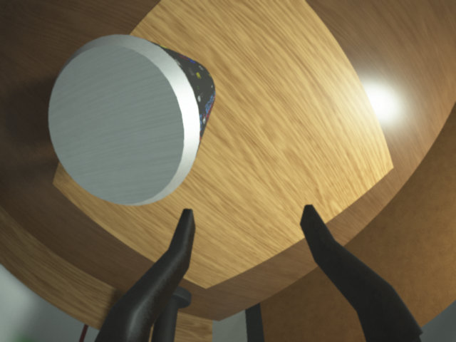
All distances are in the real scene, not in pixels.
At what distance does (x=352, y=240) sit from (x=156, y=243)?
474 mm

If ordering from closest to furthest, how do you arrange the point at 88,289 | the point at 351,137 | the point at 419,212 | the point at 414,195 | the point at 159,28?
the point at 159,28 < the point at 351,137 < the point at 419,212 < the point at 414,195 < the point at 88,289

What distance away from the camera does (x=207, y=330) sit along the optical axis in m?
0.434

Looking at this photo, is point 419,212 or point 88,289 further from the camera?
point 88,289

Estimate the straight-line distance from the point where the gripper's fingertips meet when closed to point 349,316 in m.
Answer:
0.464

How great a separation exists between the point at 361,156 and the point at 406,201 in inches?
12.39

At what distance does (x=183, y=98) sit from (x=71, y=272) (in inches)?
21.92

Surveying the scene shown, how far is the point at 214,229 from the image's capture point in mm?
241

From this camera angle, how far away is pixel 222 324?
2086 mm

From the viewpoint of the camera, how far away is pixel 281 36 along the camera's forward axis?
0.138 metres

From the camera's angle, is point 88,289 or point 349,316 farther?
point 88,289

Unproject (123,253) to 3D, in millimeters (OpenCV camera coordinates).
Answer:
(-176, 139, 273)

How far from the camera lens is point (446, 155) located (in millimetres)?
246

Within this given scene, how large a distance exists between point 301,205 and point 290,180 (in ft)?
0.141

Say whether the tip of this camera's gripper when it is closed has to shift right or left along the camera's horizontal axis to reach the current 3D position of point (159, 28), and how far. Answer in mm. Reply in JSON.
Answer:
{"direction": "left", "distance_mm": 72}

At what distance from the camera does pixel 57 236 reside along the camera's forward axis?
10.49 inches

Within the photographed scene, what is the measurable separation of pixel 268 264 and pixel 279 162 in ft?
0.605

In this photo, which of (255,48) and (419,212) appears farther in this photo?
(419,212)

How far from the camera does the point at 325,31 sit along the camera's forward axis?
5.20 inches

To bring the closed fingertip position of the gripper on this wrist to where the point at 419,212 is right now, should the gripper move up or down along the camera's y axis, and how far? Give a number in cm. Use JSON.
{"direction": "down", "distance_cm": 6.9}

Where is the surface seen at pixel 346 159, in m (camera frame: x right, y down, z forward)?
(0.139, -0.013, 0.196)

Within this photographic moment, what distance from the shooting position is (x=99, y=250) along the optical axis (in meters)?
0.275

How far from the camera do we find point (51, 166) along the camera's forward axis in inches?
7.60

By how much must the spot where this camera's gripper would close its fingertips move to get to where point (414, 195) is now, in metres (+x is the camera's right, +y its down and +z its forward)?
(0.437, 0.035, 0.210)

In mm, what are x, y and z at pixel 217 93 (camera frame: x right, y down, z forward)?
(-9, -69, 163)

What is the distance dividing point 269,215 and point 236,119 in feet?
0.410

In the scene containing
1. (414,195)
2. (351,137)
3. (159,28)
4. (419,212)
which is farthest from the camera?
(414,195)
